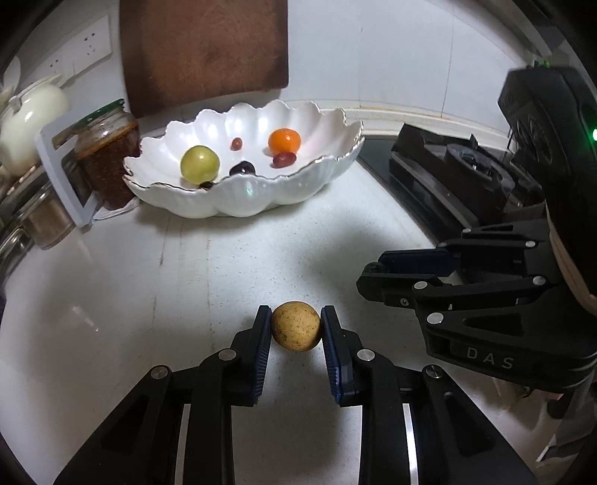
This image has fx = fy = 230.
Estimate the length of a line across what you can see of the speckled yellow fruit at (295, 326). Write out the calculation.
Physical size ≈ 2.5 cm
Edge pixels: (294, 301), (298, 352)
Size in the image = √((298 − 294)² + (352 − 301)²) = 51 px
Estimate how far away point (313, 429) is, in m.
0.10
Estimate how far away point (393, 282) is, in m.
0.12
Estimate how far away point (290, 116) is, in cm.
32.0
